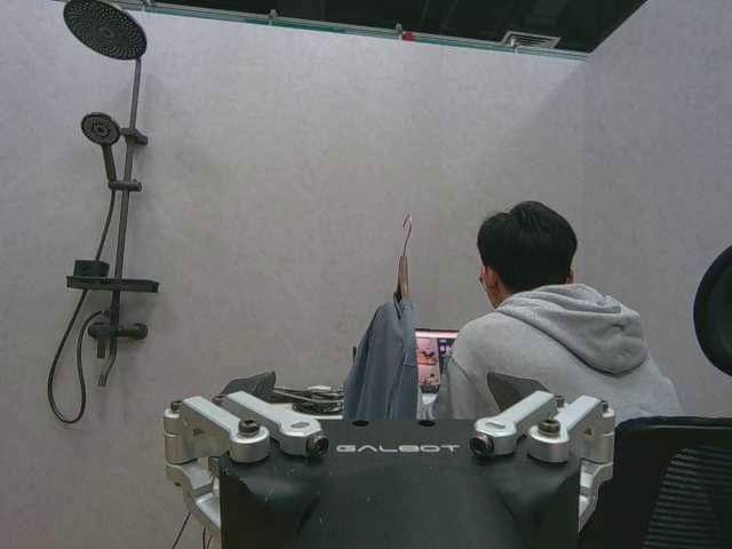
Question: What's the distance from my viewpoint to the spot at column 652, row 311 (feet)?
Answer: 4.8 ft

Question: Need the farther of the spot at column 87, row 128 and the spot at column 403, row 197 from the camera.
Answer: the spot at column 403, row 197

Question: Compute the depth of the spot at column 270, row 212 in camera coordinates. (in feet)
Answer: 5.6 ft

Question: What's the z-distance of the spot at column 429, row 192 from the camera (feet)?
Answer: 5.8 ft

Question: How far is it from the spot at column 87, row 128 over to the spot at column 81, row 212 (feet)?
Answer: 1.1 ft

